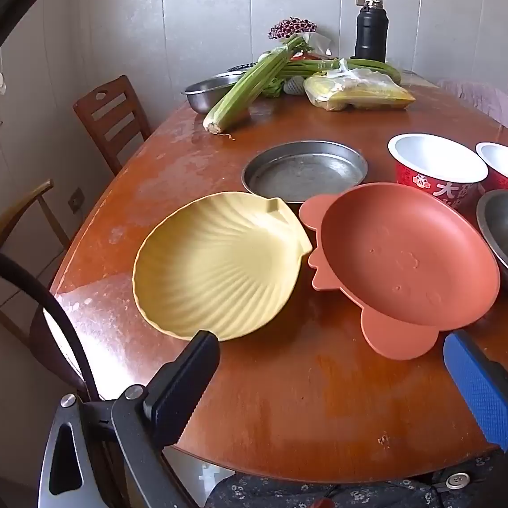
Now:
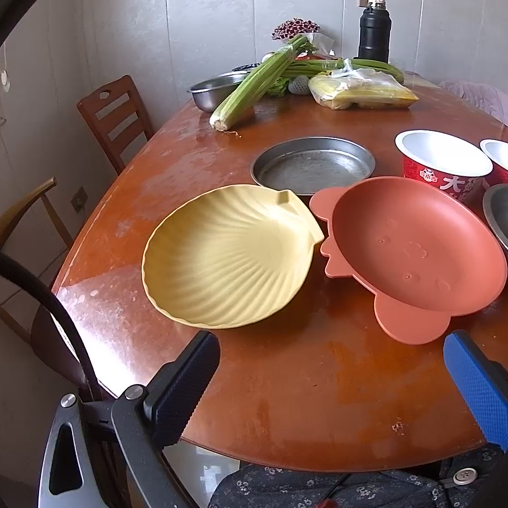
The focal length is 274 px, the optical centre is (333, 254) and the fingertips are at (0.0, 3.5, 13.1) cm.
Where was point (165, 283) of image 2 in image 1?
[155, 293]
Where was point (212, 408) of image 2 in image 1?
[203, 419]
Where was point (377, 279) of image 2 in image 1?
[365, 292]
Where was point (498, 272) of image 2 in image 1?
[490, 284]
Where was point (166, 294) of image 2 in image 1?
[156, 304]
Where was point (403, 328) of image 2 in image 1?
[390, 344]
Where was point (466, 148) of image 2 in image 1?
[461, 153]
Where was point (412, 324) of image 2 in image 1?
[400, 339]
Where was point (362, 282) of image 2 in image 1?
[349, 295]
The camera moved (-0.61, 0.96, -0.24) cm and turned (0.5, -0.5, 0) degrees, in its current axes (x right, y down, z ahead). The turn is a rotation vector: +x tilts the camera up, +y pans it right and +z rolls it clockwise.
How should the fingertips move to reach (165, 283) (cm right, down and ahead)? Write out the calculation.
Match in image 1: (155, 293)
Lens distortion: too large to triangulate
Estimated depth ~ 18.0 cm
Right of the camera ~ -12.8 cm
Down from the camera ~ 2.2 cm
From the fingertips = (right, down, depth) - fingertips = (-12.8, 2.2, 18.0) - (0.0, 3.5, 13.1) = (-12.8, -1.3, 4.9) cm
Would the fingertips close on that exact spot? no
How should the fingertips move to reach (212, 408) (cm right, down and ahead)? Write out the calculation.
Match in image 1: (203, 419)
Lens distortion: too large to triangulate
Estimated depth ~ 13.5 cm
Right of the camera ~ -7.4 cm
Down from the camera ~ 9.3 cm
From the fingertips = (right, down, depth) - fingertips = (-7.4, 9.3, 13.5) - (0.0, 3.5, 13.1) = (-7.4, 5.8, 0.4) cm
Would the fingertips close on that exact spot? no
